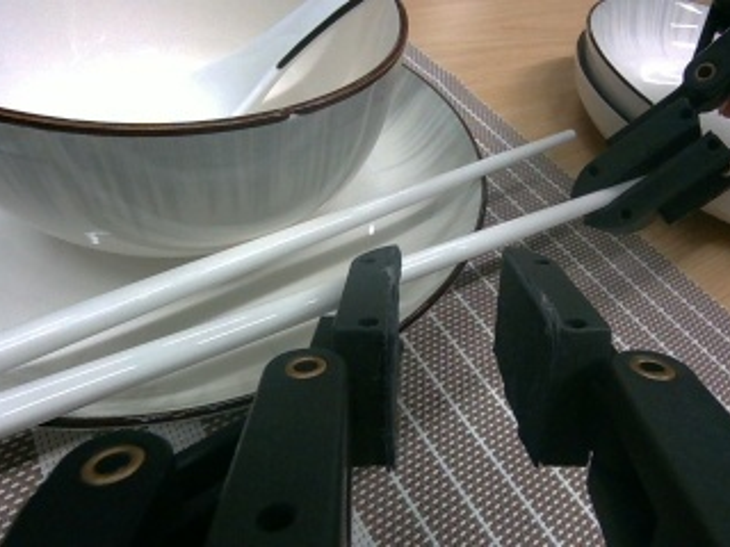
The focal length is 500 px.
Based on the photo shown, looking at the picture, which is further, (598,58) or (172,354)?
(598,58)

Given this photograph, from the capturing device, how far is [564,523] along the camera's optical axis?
120 mm

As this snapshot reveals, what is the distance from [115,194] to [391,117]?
0.408 feet

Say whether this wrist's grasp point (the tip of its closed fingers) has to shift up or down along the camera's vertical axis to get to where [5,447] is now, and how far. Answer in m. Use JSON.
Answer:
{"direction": "down", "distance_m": 0.032}

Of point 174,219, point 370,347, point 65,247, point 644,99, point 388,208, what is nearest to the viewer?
point 370,347

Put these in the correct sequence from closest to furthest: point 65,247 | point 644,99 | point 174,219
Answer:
point 174,219, point 65,247, point 644,99

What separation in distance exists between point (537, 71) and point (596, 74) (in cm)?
8.0

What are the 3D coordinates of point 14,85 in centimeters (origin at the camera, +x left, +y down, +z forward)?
(8.9, -4.8, 13.3)

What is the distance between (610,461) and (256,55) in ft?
0.433

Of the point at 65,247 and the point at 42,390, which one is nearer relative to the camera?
the point at 42,390

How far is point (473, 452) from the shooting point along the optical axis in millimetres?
129

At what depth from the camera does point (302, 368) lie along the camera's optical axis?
71 mm

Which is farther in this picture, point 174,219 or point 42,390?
point 174,219

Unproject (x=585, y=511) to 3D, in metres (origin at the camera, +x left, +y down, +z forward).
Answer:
(-0.056, 0.061, 0.122)

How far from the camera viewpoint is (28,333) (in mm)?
87

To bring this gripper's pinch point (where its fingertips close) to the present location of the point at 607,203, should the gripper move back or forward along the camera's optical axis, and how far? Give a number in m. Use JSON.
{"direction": "forward", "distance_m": 0.028}

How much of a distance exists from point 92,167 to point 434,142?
118 mm

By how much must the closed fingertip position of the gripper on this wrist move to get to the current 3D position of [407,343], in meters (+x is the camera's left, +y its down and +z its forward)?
(0.006, 0.013, 0.037)

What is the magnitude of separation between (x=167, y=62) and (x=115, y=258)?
2.52 inches

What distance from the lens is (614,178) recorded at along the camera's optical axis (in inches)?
5.47

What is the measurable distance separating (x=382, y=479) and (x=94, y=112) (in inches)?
5.06

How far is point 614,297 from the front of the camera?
6.70 inches

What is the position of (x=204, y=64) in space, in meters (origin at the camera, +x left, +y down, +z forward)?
(0.051, -0.067, 0.163)

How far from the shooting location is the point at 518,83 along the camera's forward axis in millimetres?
264

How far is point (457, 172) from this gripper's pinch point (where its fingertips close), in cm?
5.2

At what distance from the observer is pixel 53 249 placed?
148 millimetres

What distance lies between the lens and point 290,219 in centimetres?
11.1
